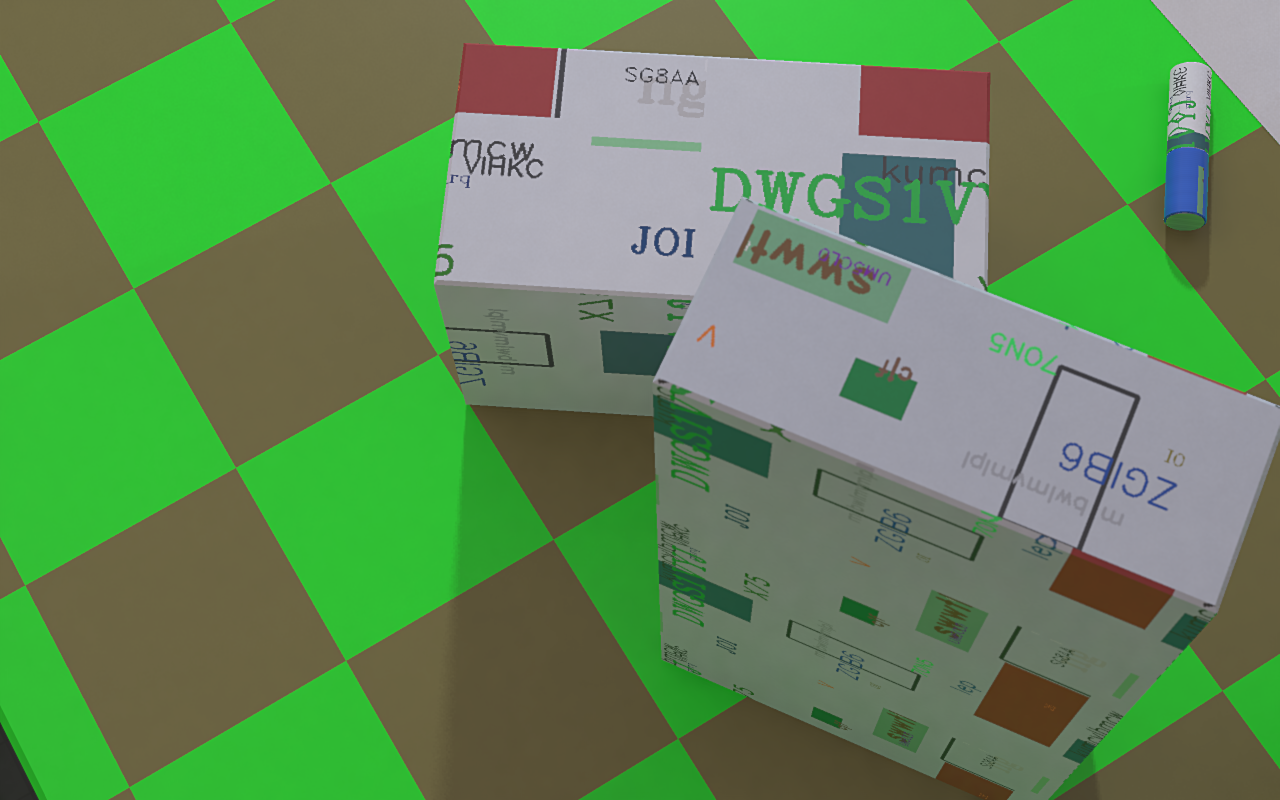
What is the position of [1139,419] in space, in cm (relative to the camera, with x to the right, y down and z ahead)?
(7.7, 0.3, 31.1)

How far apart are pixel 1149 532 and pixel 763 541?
0.080 metres

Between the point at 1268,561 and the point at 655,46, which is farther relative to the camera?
the point at 655,46

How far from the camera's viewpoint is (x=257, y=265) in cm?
51.7

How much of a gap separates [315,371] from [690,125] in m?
0.121

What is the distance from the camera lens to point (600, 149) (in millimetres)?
446

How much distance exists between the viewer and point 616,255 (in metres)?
0.436

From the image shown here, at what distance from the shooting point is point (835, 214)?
1.440ft

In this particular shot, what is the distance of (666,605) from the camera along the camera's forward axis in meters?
0.430

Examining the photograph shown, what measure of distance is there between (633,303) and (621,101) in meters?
0.048

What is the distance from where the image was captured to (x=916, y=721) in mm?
427

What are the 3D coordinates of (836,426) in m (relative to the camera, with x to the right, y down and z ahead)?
(0.030, 0.004, 0.311)

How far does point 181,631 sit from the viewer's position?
0.481m

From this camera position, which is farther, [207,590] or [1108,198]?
[1108,198]

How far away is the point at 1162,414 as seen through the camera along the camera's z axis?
1.020ft

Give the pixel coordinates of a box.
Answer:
[654, 188]

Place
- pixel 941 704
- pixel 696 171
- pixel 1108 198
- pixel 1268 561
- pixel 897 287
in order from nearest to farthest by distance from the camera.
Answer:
1. pixel 897 287
2. pixel 941 704
3. pixel 696 171
4. pixel 1268 561
5. pixel 1108 198

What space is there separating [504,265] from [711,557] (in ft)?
0.291
